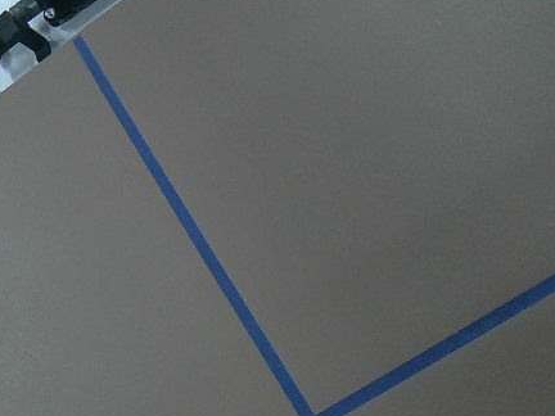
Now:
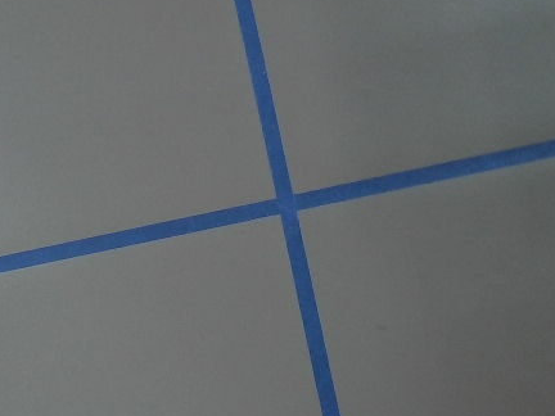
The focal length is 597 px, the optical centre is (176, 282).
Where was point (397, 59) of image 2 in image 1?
[354, 280]
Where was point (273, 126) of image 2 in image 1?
[278, 365]
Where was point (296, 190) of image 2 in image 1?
[316, 412]
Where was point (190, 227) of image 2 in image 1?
out of view
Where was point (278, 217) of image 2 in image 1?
out of view
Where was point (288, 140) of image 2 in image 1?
[294, 372]
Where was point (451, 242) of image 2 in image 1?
[460, 414]
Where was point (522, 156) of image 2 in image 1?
[488, 322]
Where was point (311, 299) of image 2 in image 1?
out of view
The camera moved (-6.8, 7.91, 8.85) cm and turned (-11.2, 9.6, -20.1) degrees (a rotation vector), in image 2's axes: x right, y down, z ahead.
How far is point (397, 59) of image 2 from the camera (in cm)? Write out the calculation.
Match in image 1: (354, 280)
Lens distortion: small
Without the rotation = (354, 280) rotated by (11.2, -9.6, 20.1) degrees = (263, 209)
Disparity in y = 209 - 59 = 150 px
Pixels from centre = 209 - 282 = -73 px
Depth = (focal length * move down - pixels from centre * move ahead) / disparity = (597 * 7.91 - (-73) * 8.85) / 150 = (4722.27 - (-646.05)) / 150 = 5368.32 / 150 = 35.8 cm
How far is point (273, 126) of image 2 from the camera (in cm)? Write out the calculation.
Match in image 1: (278, 365)
Lens distortion: small
Without the rotation = (278, 365) rotated by (11.2, -9.6, 20.1) degrees = (164, 262)
Disparity in y = 262 - 126 = 136 px
Pixels from centre = 262 - 282 = -20 px
Depth = (focal length * move down - pixels from centre * move ahead) / disparity = (597 * 7.91 - (-20) * 8.85) / 136 = (4722.27 - (-177)) / 136 = 4899.27 / 136 = 36.0 cm
